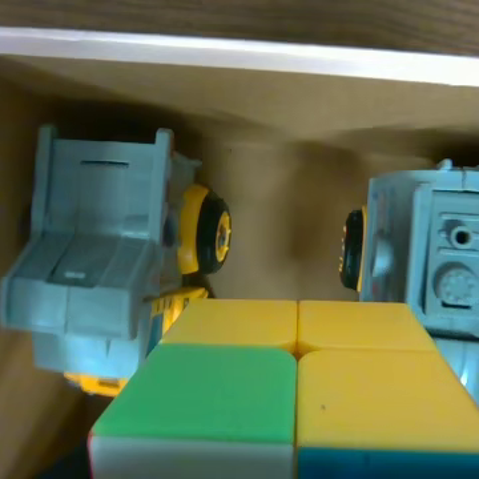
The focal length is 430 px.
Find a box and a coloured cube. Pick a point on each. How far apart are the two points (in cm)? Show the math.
Box: at (301, 117), depth ≈ 15.1 cm
Coloured cube: at (197, 423), depth ≈ 6.1 cm
Gap across the image ≈ 7.1 cm
Depth gap = 15.1 - 6.1 = 9.0 cm
Total distance = √(gap across the image² + depth gap²) = √(7.1² + 9.0²) = 11.5 cm
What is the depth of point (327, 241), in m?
0.20
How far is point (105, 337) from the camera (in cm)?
13.0
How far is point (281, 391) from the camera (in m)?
0.07
